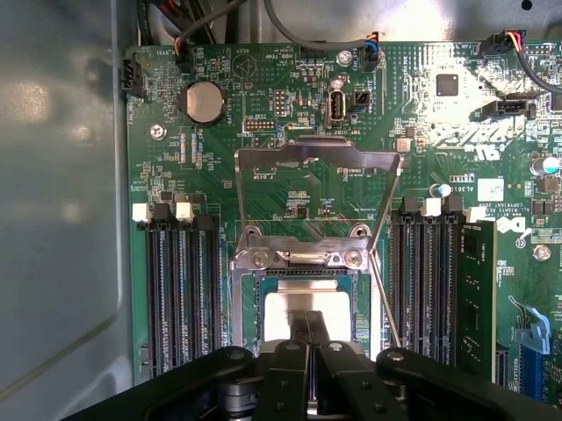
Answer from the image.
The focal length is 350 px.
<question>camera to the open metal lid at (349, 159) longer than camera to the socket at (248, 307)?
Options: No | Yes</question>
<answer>No</answer>
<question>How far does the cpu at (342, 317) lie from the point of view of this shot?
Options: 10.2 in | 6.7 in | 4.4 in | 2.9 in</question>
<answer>6.7 in</answer>
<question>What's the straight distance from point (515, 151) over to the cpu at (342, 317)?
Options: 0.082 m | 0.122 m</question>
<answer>0.122 m</answer>
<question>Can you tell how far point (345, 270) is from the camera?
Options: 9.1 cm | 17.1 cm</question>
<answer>17.1 cm</answer>
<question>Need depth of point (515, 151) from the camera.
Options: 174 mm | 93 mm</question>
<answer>174 mm</answer>
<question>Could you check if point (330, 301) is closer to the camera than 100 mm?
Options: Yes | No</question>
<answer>No</answer>
